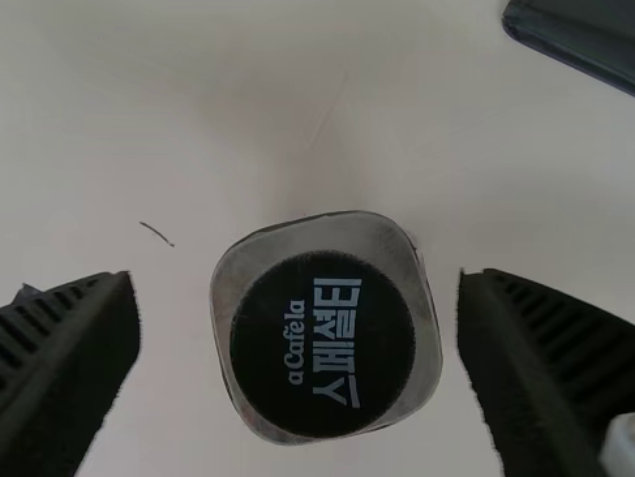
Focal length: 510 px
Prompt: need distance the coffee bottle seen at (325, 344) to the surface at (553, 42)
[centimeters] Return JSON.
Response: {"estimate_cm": 24.1}

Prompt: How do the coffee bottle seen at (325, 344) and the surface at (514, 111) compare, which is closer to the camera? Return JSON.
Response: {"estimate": "coffee bottle seen at (325, 344)"}

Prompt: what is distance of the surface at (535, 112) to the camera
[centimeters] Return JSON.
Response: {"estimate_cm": 27.5}

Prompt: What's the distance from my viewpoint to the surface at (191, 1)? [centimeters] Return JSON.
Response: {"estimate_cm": 28.7}

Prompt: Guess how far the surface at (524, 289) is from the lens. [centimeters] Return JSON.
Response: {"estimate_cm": 10.3}

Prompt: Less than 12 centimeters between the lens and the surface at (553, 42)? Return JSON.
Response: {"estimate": false}

